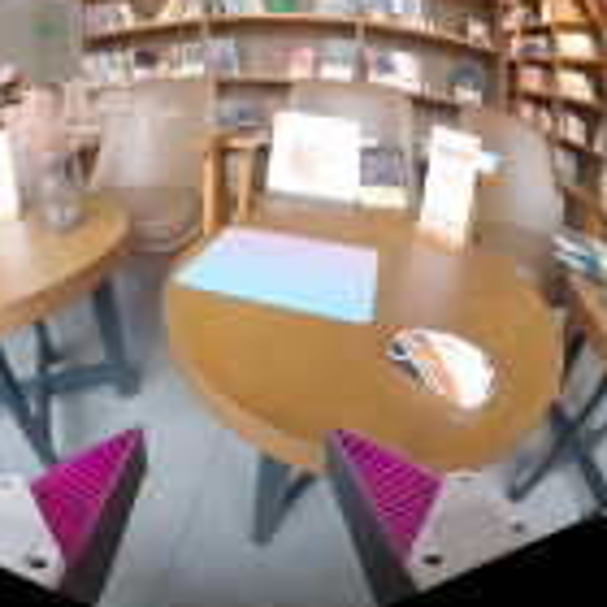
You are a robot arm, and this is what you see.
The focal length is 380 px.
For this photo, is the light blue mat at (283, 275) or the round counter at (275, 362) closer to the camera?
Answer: That would be the round counter.
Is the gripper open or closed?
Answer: The gripper is open.
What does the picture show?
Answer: A gripper faces a round wooden table with a pastel mat and a few other items on it, in a room lined with bookshelves.
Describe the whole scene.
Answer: A round wooden table holds a pink-to-blue mat, a rounded white item with an orange and black pattern, and a small upright sign. Chairs stand around it, and another table to the left has a vase of dried pink flowers. Shelves full of books line the background.
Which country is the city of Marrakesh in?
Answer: Marrakesh is in Morocco.
